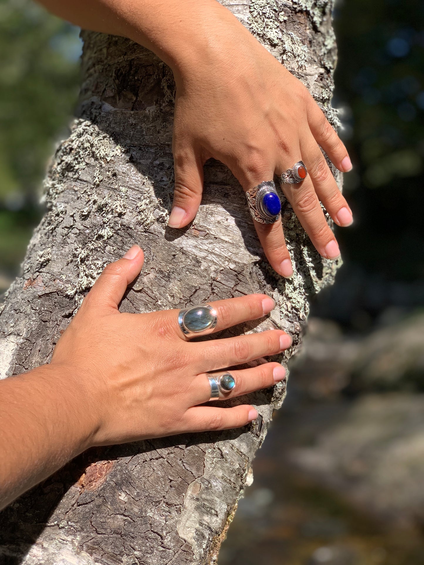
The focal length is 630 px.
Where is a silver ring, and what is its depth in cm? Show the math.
Position in the image: (264, 203)
Edges: (261, 182), (267, 223)
Span in pixels = √((267 - 261)² + (223 - 182)²) = 41 px
Real span ≈ 2.7 cm
Distance = focal length × real span / span in pixels = 630 × 2.7 / 41 = 41.5 cm
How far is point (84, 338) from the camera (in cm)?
39.2
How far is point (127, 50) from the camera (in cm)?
46.8
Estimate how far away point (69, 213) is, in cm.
45.9
